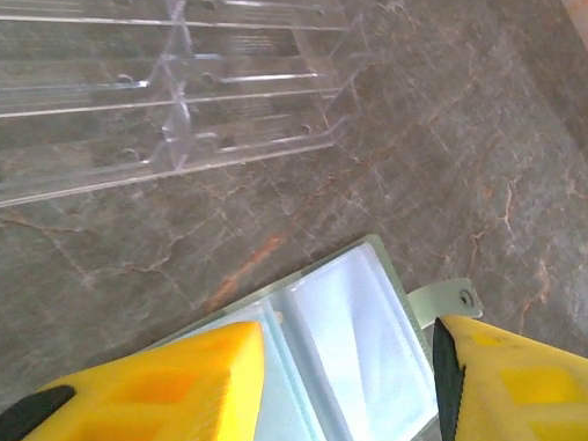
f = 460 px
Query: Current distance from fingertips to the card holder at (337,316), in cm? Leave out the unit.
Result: 13.3
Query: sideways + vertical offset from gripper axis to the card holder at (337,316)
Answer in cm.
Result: left: 0.5, down: 8.7
